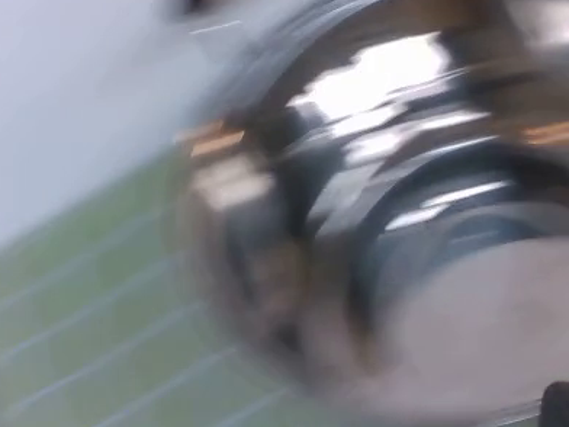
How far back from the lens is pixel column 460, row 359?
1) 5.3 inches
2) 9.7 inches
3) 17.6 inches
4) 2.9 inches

3)

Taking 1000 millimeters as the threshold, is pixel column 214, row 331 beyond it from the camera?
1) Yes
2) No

2)

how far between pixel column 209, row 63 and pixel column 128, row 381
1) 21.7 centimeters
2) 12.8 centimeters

1)

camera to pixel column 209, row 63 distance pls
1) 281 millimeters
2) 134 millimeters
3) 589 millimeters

3)

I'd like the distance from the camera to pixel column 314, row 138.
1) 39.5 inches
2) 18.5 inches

2)

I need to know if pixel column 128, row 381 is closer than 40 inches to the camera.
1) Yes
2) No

1)

